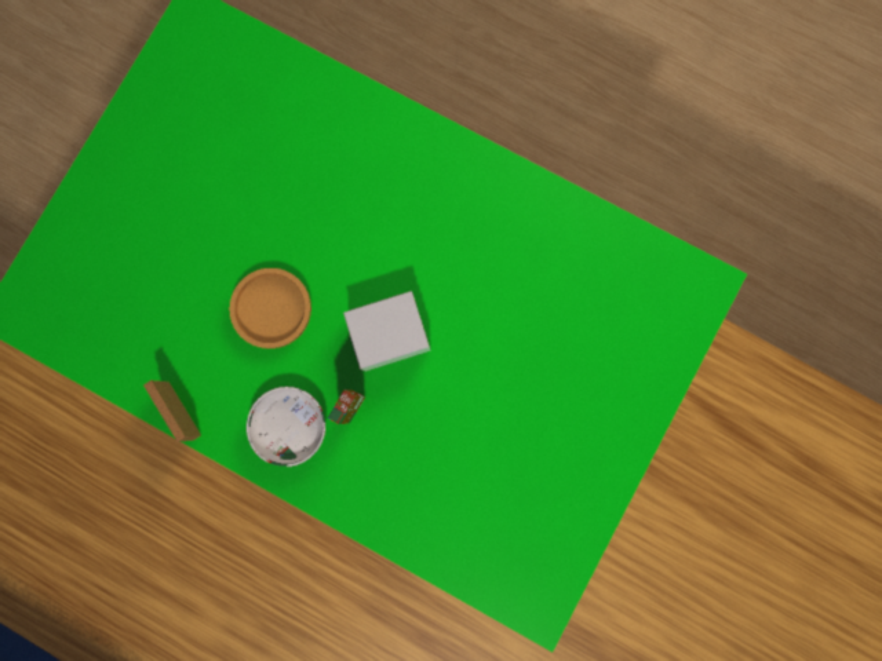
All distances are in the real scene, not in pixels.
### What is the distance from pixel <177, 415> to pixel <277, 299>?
14 cm.

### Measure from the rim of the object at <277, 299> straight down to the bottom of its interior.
1 cm.

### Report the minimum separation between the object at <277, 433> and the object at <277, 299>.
4 cm.

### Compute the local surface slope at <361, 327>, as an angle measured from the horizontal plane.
0 deg.

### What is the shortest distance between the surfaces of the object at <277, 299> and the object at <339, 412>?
8 cm.

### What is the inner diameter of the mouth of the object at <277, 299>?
7 cm.

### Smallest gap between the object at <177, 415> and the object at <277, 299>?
8 cm.

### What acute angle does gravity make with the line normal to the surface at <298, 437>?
0 deg.

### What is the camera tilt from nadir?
6 deg.

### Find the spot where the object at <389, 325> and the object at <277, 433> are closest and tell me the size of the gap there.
5 cm.

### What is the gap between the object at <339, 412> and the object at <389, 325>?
2 cm.

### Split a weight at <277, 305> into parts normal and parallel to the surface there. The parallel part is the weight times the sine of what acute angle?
0 deg.

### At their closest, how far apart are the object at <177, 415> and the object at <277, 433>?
5 cm.

